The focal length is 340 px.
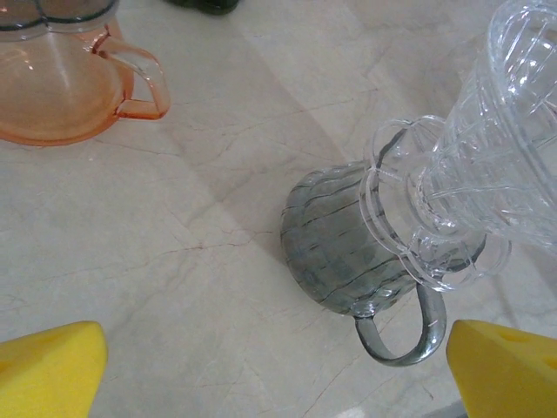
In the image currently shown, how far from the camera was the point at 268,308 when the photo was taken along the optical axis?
0.227 m

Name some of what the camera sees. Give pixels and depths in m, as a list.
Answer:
- grey mug (348, 252): 0.190 m

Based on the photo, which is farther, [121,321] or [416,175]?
[121,321]

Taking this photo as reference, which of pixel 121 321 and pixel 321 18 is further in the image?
pixel 321 18

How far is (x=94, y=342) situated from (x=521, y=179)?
0.130m

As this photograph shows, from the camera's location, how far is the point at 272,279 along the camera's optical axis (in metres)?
0.235

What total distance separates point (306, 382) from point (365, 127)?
219 millimetres

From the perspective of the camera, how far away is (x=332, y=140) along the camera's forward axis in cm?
29.5

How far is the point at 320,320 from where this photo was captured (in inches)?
9.35

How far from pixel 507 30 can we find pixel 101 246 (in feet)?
0.717

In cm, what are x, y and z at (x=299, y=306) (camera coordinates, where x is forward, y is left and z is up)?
(23.6, -1.8, -6.6)

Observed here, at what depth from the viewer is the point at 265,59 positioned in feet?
0.976

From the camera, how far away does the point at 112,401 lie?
0.590 feet

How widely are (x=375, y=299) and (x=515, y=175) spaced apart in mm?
123

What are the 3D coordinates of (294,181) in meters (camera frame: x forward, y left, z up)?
(0.267, -0.017, 0.022)

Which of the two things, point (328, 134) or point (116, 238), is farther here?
point (328, 134)

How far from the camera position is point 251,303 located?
22.4 centimetres

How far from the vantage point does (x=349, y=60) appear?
337 mm
